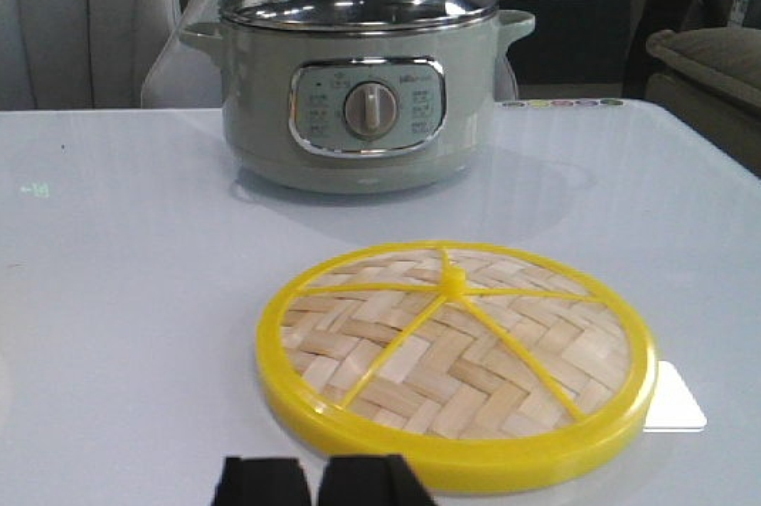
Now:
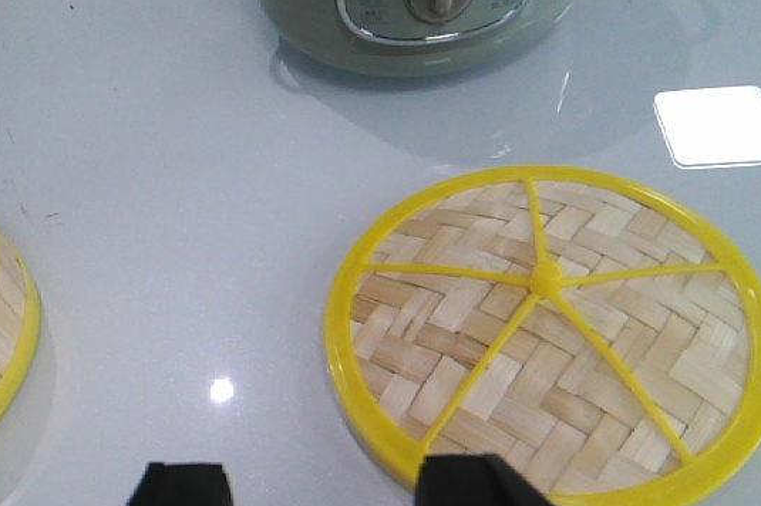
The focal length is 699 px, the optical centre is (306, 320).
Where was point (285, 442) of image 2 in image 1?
[209, 421]
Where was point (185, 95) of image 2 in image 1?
[152, 201]
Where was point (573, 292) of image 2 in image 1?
[476, 298]
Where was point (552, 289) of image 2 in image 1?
[458, 293]
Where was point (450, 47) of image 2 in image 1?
[379, 164]
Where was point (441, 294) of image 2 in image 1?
[363, 301]
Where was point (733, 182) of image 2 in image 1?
[612, 267]
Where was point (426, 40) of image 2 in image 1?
[359, 153]
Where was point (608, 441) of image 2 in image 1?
[508, 401]
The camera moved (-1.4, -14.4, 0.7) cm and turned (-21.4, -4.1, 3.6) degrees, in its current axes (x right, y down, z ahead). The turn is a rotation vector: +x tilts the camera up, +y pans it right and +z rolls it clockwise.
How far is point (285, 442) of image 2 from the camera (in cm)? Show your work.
In image 1: (209, 421)
Lens distortion: small
Corrected for the turn = (209, 421) rotated by (21.4, 4.1, -3.6) degrees = (257, 161)
Parallax in y = 161 - 442 = -281 px
Pixels from centre = 161 - 320 = -159 px
Depth = (focal length × move down - pixels from centre × move ahead) / parallax = (699 × (-14.4) - (-159) × 0.7) / (-281) = (-10065.6 - (-111.3)) / (-281) = -9954.3 / (-281) = 35.4 cm
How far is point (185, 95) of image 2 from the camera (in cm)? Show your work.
In image 1: (152, 201)
Lens distortion: small
Corrected for the turn = (152, 201) rotated by (21.4, 4.1, -3.6) degrees = (169, -86)
Parallax in y = -86 - 95 = -181 px
Pixels from centre = -86 - 320 = -406 px
Depth = (focal length × move down - pixels from centre × move ahead) / parallax = (699 × (-14.4) - (-406) × 0.7) / (-181) = (-10065.6 - (-284.2)) / (-181) = -9781.4 / (-181) = 54.0 cm
